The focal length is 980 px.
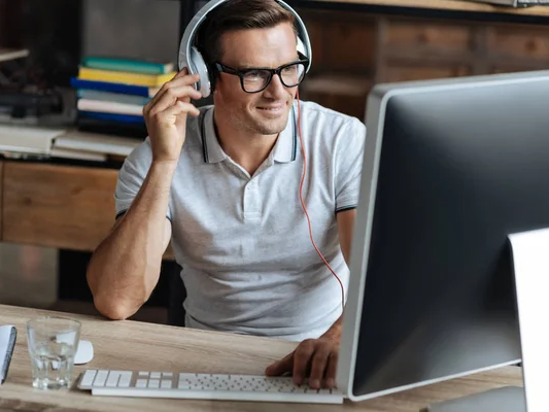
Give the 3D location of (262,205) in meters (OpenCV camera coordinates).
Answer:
(-0.02, 0.00, 1.89)

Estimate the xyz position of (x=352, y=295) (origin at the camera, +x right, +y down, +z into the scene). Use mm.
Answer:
(87, 99, 1087)

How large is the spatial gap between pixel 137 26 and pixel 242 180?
4.75ft

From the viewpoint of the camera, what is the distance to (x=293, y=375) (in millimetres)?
1394

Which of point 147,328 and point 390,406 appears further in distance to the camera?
point 147,328

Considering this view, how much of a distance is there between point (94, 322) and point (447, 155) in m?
0.76

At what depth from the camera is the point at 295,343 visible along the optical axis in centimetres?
155

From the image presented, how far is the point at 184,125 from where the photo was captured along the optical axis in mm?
1812

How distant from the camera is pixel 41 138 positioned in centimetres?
287

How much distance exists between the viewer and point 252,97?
5.96 feet

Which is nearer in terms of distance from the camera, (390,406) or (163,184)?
(390,406)

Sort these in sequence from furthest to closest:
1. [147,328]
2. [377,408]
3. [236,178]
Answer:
[236,178], [147,328], [377,408]

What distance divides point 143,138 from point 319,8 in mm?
639

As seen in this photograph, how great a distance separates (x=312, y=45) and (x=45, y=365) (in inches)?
71.8

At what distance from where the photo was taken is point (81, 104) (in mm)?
2889

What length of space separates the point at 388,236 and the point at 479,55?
78.5 inches

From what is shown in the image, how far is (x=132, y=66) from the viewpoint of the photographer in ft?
9.29

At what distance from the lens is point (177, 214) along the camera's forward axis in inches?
74.8

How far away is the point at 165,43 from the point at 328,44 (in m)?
0.56

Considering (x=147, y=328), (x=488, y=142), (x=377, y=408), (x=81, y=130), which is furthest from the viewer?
(x=81, y=130)

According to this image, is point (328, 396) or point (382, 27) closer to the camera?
point (328, 396)

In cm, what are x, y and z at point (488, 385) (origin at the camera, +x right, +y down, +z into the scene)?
(31, 26, 142)

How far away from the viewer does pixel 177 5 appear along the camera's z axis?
317 centimetres
